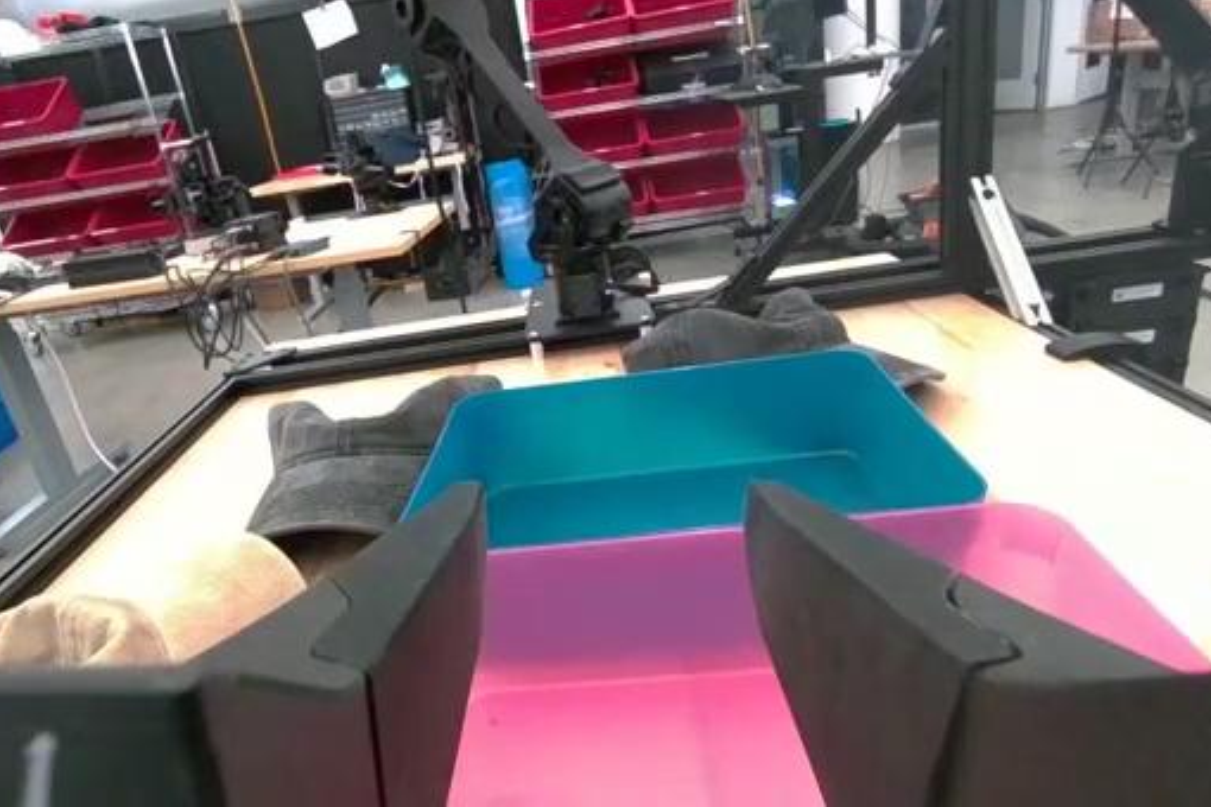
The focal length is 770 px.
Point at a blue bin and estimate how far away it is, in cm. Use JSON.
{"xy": [699, 454], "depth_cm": 50.2}
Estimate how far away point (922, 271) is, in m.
0.784
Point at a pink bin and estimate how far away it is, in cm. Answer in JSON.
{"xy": [1043, 575], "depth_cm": 27.9}
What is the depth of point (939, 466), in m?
0.361
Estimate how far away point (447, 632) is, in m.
0.079
